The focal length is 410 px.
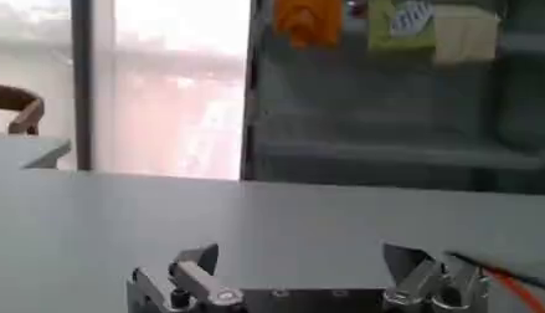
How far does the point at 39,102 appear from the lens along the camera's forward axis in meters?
1.43

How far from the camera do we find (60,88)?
1743mm

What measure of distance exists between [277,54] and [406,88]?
0.51 metres

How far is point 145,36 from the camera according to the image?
65.88 inches

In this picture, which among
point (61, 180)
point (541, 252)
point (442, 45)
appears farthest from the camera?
point (442, 45)

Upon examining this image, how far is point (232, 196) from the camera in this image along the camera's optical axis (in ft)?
1.95

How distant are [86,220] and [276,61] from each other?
112.3 cm

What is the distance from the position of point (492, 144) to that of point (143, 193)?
1.25 meters

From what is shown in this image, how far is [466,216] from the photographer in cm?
59.1

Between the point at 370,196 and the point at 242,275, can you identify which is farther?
the point at 370,196

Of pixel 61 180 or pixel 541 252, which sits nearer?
pixel 541 252

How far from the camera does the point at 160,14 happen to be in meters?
1.65

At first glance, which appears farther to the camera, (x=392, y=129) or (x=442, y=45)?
(x=392, y=129)

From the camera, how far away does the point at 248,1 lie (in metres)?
1.61

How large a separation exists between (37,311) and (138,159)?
5.035 feet

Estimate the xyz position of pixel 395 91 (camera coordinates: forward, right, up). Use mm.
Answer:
(1554, 470, 249)

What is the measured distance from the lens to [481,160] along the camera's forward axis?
1247mm

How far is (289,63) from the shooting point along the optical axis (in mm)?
1504

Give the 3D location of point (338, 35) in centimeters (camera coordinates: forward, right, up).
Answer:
(111.6, 18.1, 33.2)

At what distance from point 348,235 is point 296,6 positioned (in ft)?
2.54

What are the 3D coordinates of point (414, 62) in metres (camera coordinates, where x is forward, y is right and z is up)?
(1.528, 0.533, 0.353)

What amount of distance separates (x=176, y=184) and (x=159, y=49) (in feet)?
3.94

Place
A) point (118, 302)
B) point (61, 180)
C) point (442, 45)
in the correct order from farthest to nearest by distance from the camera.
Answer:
point (442, 45)
point (61, 180)
point (118, 302)
